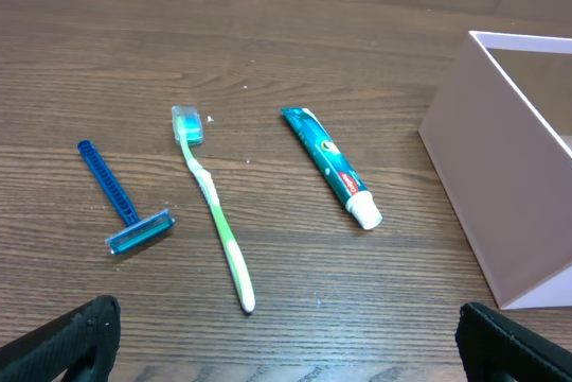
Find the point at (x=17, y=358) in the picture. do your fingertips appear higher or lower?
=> higher
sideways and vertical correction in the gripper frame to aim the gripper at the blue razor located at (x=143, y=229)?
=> left: 9.8 cm, down: 5.1 cm
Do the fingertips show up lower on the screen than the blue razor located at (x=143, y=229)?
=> yes
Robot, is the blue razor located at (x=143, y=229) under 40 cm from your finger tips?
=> yes
